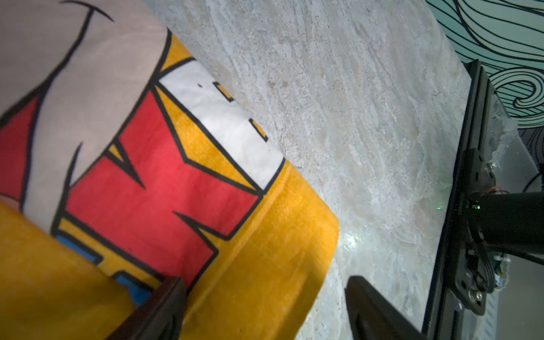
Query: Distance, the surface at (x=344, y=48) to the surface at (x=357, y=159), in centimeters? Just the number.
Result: 11.1
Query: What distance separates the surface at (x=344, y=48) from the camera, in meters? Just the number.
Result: 0.214
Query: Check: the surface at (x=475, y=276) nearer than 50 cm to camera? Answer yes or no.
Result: Yes
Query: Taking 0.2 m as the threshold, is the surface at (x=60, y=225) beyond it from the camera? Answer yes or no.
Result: No
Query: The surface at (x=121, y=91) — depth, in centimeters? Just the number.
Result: 9.2
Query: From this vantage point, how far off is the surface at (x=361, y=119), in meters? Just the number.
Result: 0.210
